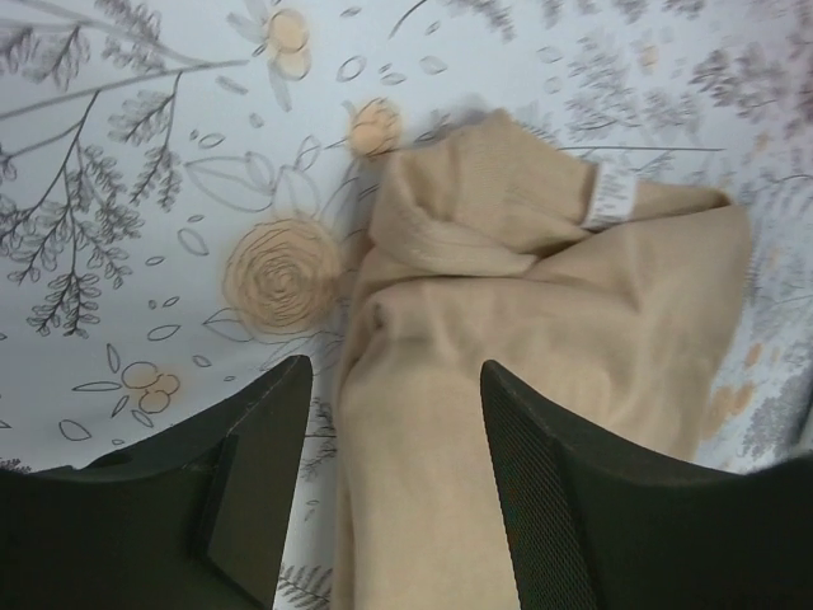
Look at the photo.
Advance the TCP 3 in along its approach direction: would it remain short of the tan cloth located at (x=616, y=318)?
no

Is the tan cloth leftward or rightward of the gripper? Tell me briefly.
Should be right.

